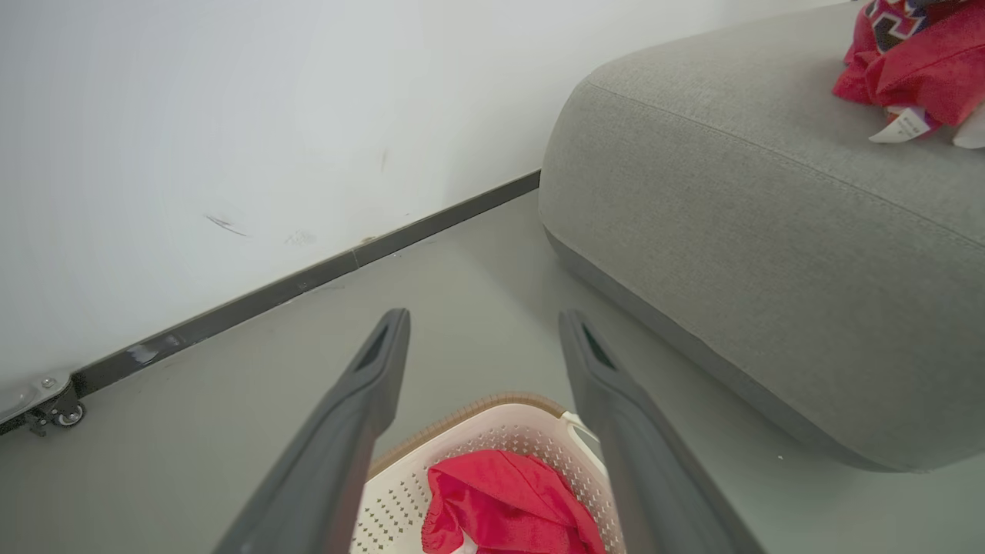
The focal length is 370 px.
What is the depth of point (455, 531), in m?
0.349
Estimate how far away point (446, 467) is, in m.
0.355
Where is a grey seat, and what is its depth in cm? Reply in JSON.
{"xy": [781, 237], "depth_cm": 34.7}
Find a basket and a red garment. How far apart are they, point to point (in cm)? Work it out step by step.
Basket: pixel (521, 424), depth ≈ 39.4 cm
Red garment: pixel (504, 498), depth ≈ 33.8 cm
Difference across the image ≈ 5.3 cm
Depth difference = 39.4 − 33.8 = 5.6 cm
Straight-line distance = √(difference across the image² + depth difference²) = √(5.3² + 5.6²) = 7.7 cm
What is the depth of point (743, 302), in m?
0.398
